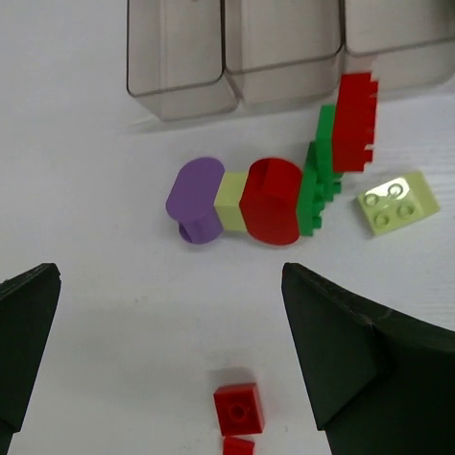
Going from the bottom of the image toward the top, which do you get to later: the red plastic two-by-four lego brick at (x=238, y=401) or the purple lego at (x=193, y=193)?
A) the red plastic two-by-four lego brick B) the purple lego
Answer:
B
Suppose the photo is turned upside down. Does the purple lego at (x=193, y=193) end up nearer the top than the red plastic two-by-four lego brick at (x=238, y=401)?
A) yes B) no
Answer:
B
